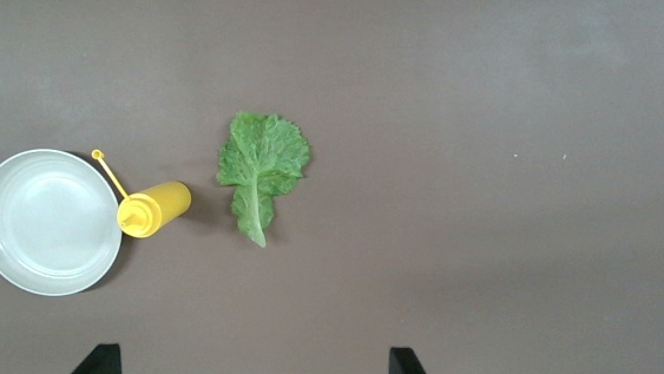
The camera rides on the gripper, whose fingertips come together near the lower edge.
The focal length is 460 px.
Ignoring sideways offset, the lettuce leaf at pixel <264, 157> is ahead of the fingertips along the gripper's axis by 17.2 inches.
